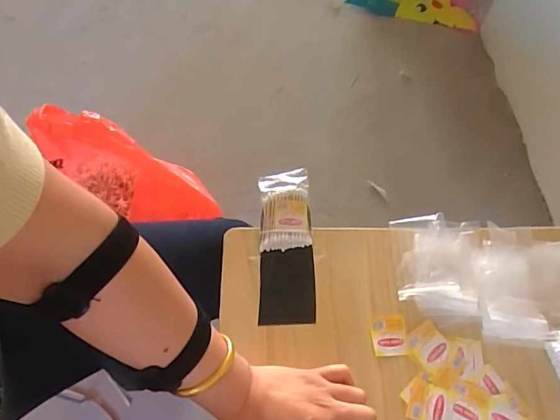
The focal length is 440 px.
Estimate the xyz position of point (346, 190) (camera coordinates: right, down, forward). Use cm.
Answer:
(17.9, -5.3, 118.5)

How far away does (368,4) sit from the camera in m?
1.501

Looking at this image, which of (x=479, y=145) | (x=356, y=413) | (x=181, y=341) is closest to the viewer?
(x=181, y=341)

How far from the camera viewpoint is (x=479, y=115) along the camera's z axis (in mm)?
1234

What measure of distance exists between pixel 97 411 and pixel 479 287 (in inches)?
30.44

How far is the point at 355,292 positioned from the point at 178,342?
229 mm

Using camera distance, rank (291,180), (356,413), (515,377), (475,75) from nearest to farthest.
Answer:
(356,413) → (515,377) → (291,180) → (475,75)

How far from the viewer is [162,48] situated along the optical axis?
144.2 centimetres

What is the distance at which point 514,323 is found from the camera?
1.529ft

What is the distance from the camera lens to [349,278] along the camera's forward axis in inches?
20.05

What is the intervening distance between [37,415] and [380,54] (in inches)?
52.16

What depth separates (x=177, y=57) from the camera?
4.734ft

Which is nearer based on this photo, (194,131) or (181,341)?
(181,341)

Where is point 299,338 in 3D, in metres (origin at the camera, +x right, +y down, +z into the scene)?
(0.021, 0.138, 0.475)

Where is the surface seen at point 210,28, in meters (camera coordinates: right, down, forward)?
(-0.215, -0.566, 1.386)

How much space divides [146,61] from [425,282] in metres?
1.295

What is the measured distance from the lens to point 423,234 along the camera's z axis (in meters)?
0.536

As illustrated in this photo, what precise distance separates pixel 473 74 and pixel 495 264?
3.297ft

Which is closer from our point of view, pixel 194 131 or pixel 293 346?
pixel 293 346

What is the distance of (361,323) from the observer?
1.588ft

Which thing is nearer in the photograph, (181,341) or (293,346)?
(181,341)

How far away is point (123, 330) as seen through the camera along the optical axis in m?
0.312

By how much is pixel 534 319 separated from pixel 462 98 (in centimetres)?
94.4
